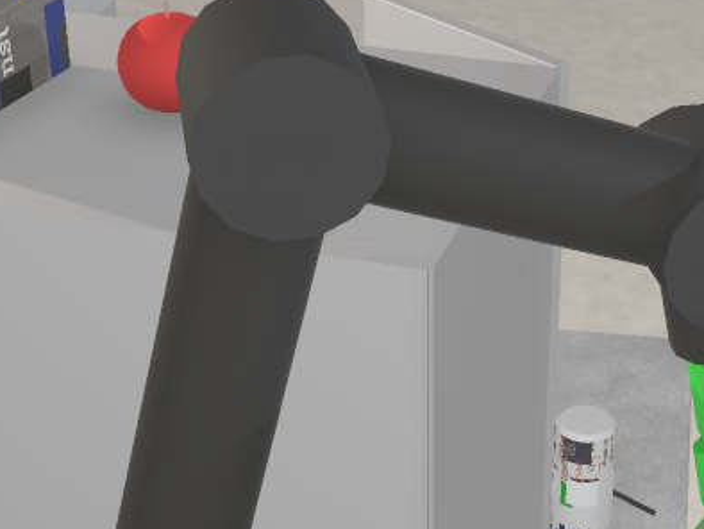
Prompt: Can you tell me whether the point at (x=138, y=360) or the can seen at (x=583, y=483) is closer to the camera?
Response: The point at (x=138, y=360).

Prompt: How far away from the viewer does the point at (x=701, y=254) sit?
Response: 77.3 centimetres.

Prompt: Distance to the point at (x=358, y=506) exceeds distance to the point at (x=213, y=497) by how much?
Response: 19.7 centimetres.

Prompt: How far does the camera sit from the point at (x=172, y=36)?
Response: 104.2 centimetres.

Prompt: distance from the can seen at (x=583, y=483) to the point at (x=502, y=474)?
Response: 25.2 centimetres.

Prompt: How far is the point at (x=172, y=36) away from the point at (x=201, y=376)?
Response: 35.5 centimetres.

